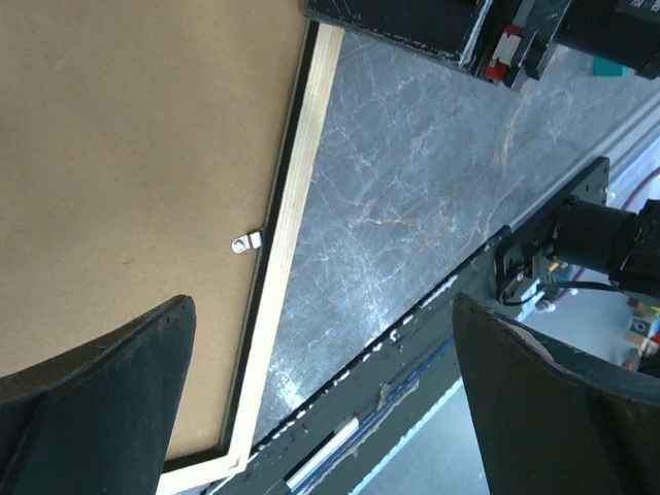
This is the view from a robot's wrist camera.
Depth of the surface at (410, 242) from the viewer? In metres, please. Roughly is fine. 0.32 metres
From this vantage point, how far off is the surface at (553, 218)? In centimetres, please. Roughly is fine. 43 centimetres
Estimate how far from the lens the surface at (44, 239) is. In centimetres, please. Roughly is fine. 17 centimetres
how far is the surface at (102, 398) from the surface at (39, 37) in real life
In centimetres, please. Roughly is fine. 13 centimetres
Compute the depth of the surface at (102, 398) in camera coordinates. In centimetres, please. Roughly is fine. 9 centimetres
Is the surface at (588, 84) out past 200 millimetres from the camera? Yes
